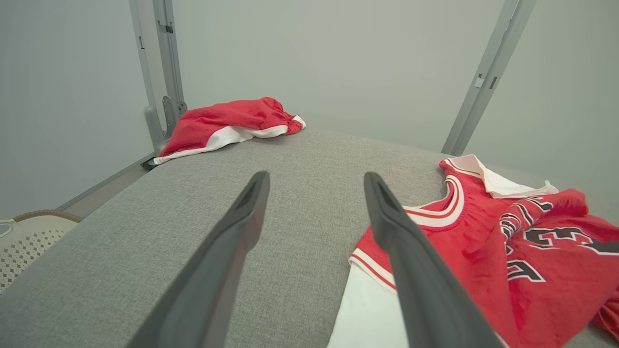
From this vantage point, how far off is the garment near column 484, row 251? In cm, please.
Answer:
I'd say 23.7 cm.
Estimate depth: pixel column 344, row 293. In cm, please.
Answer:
Approximately 19.9 cm.
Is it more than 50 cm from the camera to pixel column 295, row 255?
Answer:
no
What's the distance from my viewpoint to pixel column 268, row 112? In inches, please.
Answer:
Around 15.1 in.
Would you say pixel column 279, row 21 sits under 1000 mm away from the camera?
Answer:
yes
